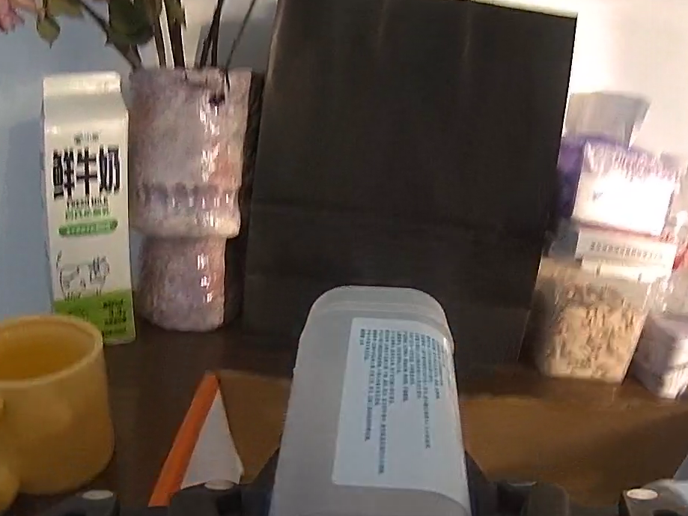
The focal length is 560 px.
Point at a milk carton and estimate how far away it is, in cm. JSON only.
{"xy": [85, 186], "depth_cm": 39.8}
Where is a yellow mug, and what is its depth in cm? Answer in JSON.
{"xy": [36, 425], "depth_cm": 25.5}
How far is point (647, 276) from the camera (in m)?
0.45
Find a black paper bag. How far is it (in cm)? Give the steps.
Location: (410, 132)
Endpoints: (257, 155), (553, 196)
Span in the image = sqrt((553 - 257)**2 + (196 - 155)**2) = 299 px
Real span ~ 24.9 cm
Depth = focal length * real span / span in the image = 560 * 24.9 / 299 = 46.6 cm
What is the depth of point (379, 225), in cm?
46.6
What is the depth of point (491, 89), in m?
0.42
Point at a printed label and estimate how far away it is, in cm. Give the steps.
Location: (397, 425)
Endpoints: (341, 402), (458, 416)
Span in the image = sqrt((458 - 341)**2 + (416 - 402)**2) = 118 px
Real span ~ 2.4 cm
Depth = focal length * real span / span in the image = 560 * 2.4 / 118 = 11.4 cm
